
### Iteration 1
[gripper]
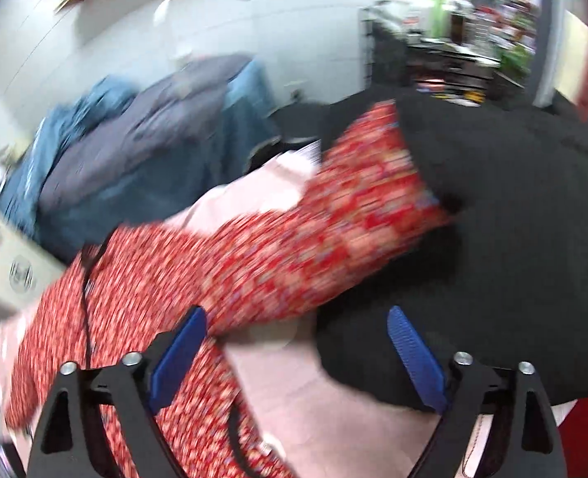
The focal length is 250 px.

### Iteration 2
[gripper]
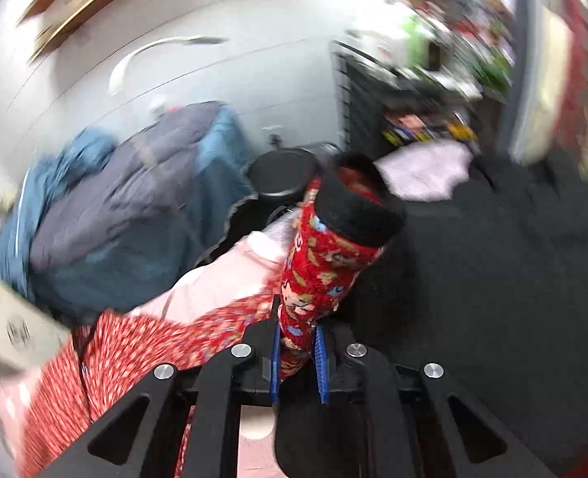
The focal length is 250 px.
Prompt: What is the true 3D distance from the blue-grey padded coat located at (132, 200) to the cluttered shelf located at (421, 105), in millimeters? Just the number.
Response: 842

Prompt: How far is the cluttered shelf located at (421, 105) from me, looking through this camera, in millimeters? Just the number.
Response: 557

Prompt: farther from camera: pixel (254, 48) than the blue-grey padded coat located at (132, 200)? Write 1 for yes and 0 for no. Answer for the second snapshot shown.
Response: 1

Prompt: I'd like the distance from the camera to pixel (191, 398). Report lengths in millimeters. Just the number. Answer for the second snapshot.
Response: 63

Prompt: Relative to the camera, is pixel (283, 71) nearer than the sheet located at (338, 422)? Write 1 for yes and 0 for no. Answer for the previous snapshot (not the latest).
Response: 0

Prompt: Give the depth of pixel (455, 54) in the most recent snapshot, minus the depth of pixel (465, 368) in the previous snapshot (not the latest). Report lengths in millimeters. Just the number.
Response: 432

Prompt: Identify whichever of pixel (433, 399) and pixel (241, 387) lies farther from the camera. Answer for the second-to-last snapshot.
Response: pixel (241, 387)

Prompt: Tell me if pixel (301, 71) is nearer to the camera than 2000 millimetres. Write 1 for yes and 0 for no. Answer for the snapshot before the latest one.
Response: 1

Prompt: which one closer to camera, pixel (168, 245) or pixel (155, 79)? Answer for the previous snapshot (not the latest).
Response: pixel (168, 245)

